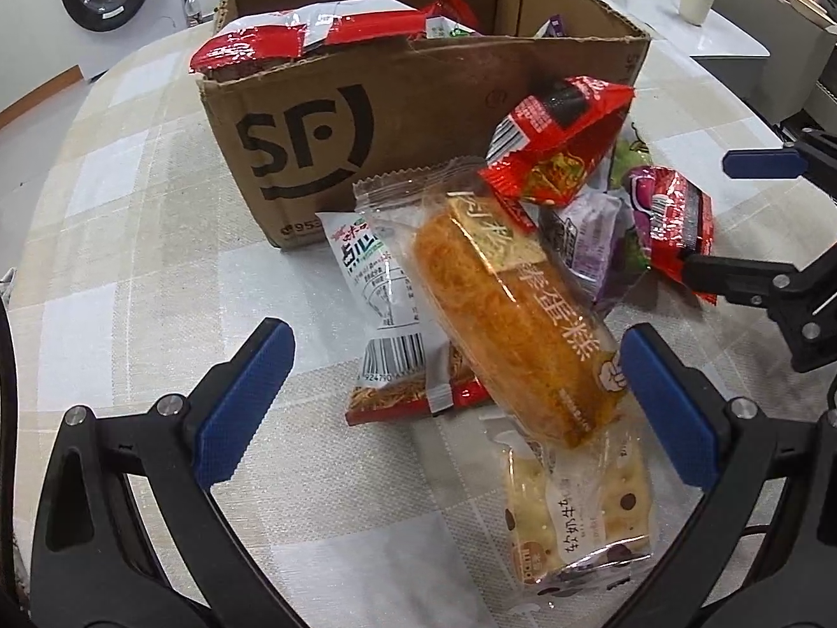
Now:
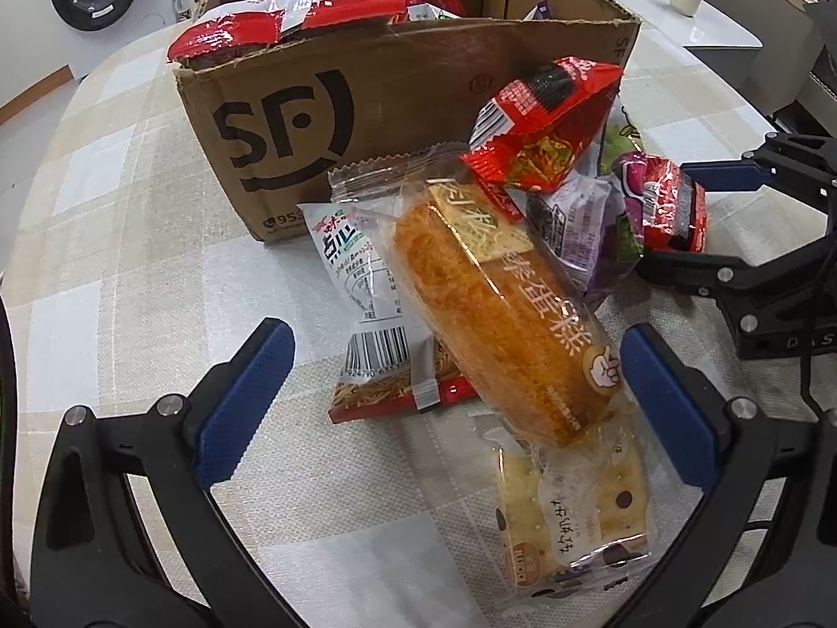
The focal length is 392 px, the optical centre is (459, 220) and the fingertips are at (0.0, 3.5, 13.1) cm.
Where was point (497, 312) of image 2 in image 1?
[512, 319]
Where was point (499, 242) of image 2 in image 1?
[514, 253]
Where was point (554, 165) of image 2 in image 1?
[567, 180]
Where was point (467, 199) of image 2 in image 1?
[484, 212]
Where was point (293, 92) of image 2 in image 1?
[315, 105]
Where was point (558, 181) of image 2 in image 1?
[570, 196]
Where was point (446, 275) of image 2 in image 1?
[465, 284]
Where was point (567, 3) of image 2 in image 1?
[579, 18]
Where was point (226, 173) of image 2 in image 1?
[247, 182]
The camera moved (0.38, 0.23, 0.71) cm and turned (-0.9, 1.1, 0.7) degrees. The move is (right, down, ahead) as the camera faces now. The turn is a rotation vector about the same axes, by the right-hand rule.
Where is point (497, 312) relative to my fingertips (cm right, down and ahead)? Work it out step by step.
Match in image 1: (512, 319)
Lens distortion: small
Without the rotation = (512, 319) rotated by (0.9, -1.1, -0.7) degrees = (505, 312)
Disparity in x = 505 - 497 = 8 px, too small to triangulate
Estimated depth ≈ 11.9 cm
Right of the camera = (x - centre x) × depth / focal length = (497 - 459) × 11.9 / 392 = 1.2 cm
Down from the camera = (y - centre y) × depth / focal length = (312 - 220) × 11.9 / 392 = 2.8 cm
Offset = (right, down, depth) - fingertips = (1.2, 2.8, 11.9) - (0.0, 3.5, 13.1) = (1.2, -0.7, -1.2) cm
Between the fingers? yes
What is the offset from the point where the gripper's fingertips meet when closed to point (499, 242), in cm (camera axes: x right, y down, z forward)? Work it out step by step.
Match in image 1: (514, 253)
Lens distortion: small
Without the rotation = (514, 253) rotated by (0.9, -1.1, -0.7) degrees = (507, 246)
Disparity in x = 507 - 499 = 8 px, too small to triangulate
Estimated depth ≈ 13.0 cm
Right of the camera = (x - centre x) × depth / focal length = (499 - 459) × 13.0 / 392 = 1.3 cm
Down from the camera = (y - centre y) × depth / focal length = (242 - 220) × 13.0 / 392 = 0.7 cm
Offset = (right, down, depth) - fingertips = (1.3, 0.7, 13.0) - (0.0, 3.5, 13.1) = (1.3, -2.8, -0.1) cm
Between the fingers? no
